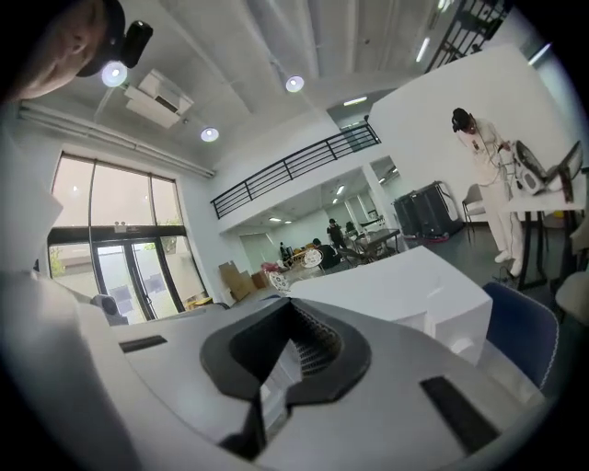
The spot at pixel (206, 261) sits 3.70 m from the camera.
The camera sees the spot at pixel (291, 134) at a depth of 3.90 m.
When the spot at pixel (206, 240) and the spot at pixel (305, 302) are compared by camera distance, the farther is the spot at pixel (206, 240).
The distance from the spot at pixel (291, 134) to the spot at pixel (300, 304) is 4.97 m.
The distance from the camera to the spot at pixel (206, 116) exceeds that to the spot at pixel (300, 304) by 2.99 m.
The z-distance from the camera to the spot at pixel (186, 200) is 3.70 m.
